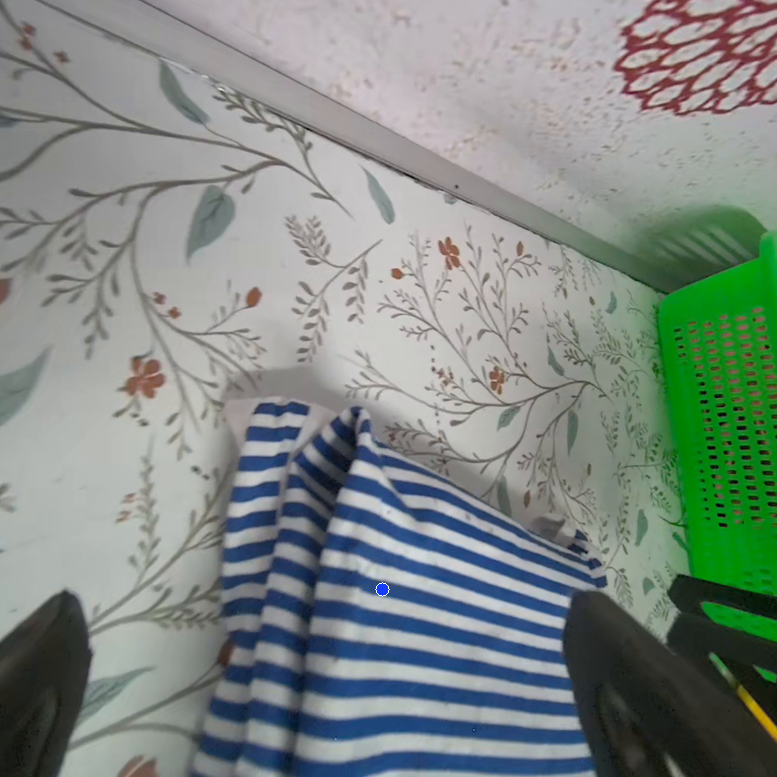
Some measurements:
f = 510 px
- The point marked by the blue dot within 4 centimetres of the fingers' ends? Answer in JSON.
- {"value": false}
